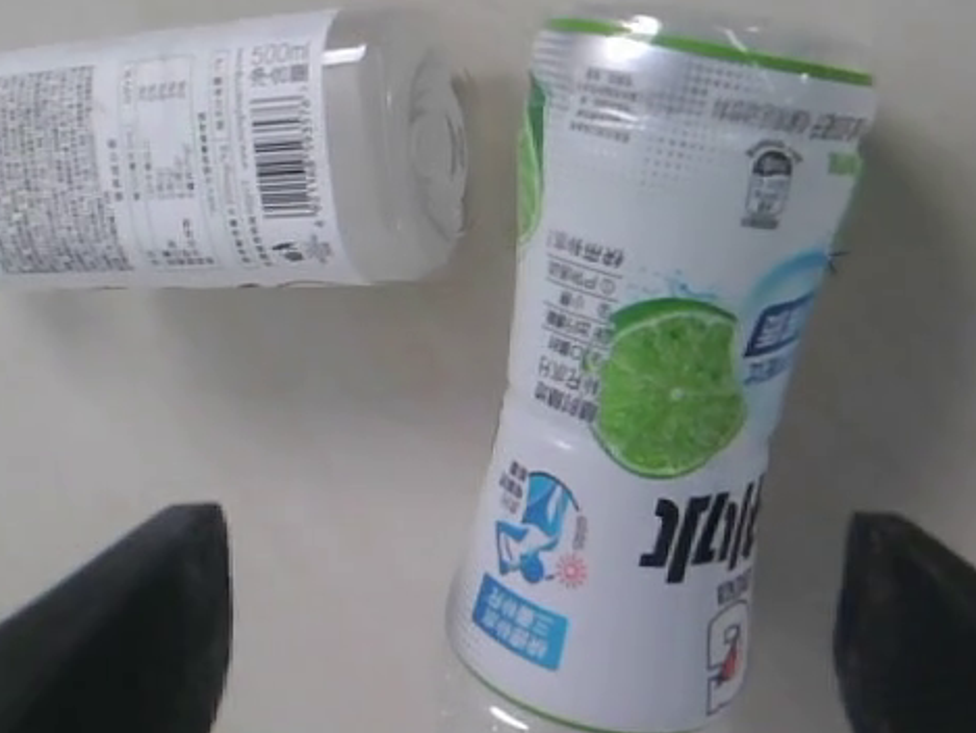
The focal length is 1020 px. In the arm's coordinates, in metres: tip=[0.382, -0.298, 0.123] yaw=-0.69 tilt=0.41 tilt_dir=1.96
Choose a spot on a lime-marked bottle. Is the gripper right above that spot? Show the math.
Lime-marked bottle: pixel (675, 398)
Spot straight below the gripper: (695, 409)
Gap right in the picture ≈ -0.003 m
Gap up in the picture ≈ 0.002 m
Picture right, in the arm's axes = (cos(yaw), sin(yaw)) = (cos(-0.69), sin(-0.69)) = (0.771, -0.637)
Picture up, in the arm's axes = (-sin(yaw), cos(yaw)) = (0.637, 0.771)
Move = gap right * picture right + gap up * picture up = -0.003 * (0.771, -0.637) + 0.002 * (0.637, 0.771) = (-0.001, 0.003) m
New position = tip + move = (0.382, -0.298) + (-0.001, 0.003) = (0.381, -0.295) m
Length of the move = sqrt((-0.001)^2 + 0.003^2) = 0.003 m
Lined up (within 0.02 m)? 0.003 < 0.02, so yes
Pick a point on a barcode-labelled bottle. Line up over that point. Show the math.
Barcode-labelled bottle: pixel (188, 148)
Spot straight below the gripper: (695, 409)
Gap right in the picture ≈ -0.111 m
Gap up in the picture ≈ 0.048 m
Picture right, in the arm's axes = (cos(yaw), sin(yaw)) = (cos(-0.69), sin(-0.69)) = (0.771, -0.637)
Picture up, in the arm's axes = (-sin(yaw), cos(yaw)) = (0.637, 0.771)
Move = gap right * picture right + gap up * picture up = -0.111 * (0.771, -0.637) + 0.048 * (0.637, 0.771) = (-0.055, 0.108) m
New position = tip + move = (0.382, -0.298) + (-0.055, 0.108) = (0.327, -0.190) m
Length of the move = sqrt((-0.055)^2 + 0.108^2) = 0.121 m
Lined up already (within 0.02 m)? 0.121 >= 0.02, so no
